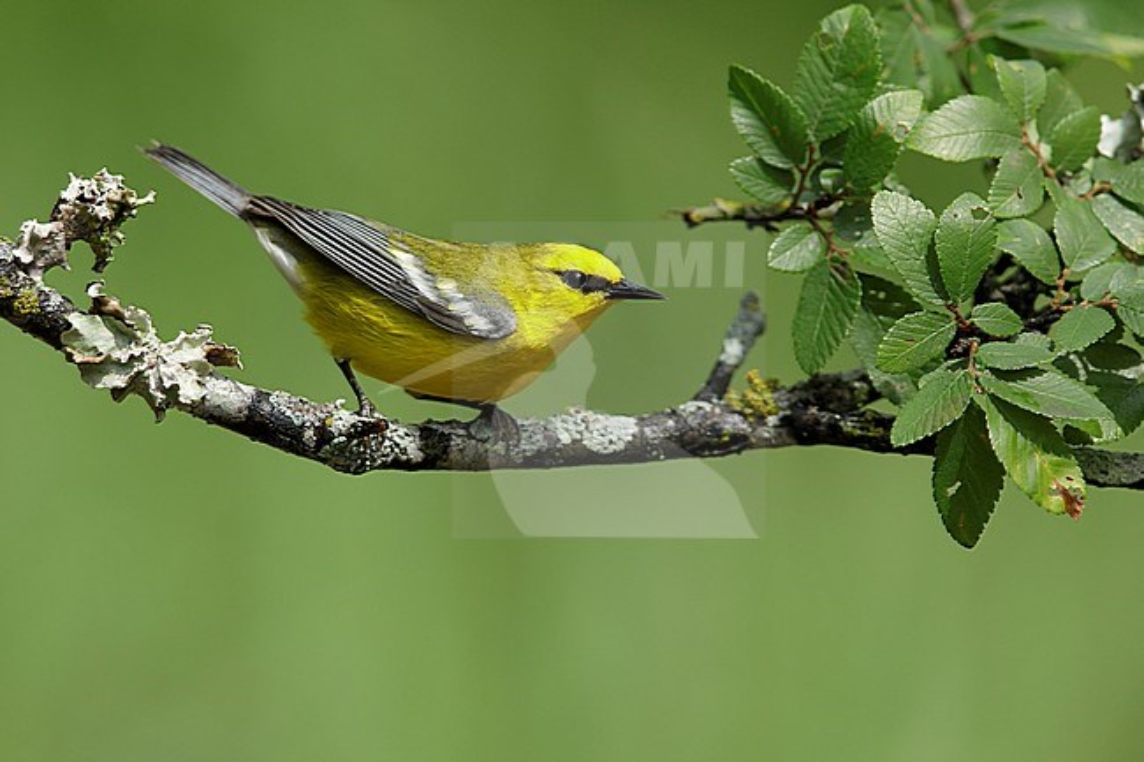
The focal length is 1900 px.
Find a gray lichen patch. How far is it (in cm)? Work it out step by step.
Location: (139, 358)
Endpoints: (60, 337), (208, 379)
Span in the image = √((208 - 60)² + (379 - 337)²) = 154 px
Real span ≈ 3.1 cm
Distance from the camera = focal length × real span / span in the image = 1900 × 3.1 / 154 = 38.2 cm
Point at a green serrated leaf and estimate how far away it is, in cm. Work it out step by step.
Location: (967, 477)
Endpoints: (965, 546), (968, 409)
Span in the image = √((968 - 965)² + (546 - 409)²) = 137 px
Real span ≈ 2.8 cm
Distance from the camera = focal length × real span / span in the image = 1900 × 2.8 / 137 = 38.8 cm
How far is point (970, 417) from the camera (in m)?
0.393
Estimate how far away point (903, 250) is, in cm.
39.1
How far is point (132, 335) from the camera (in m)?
0.386
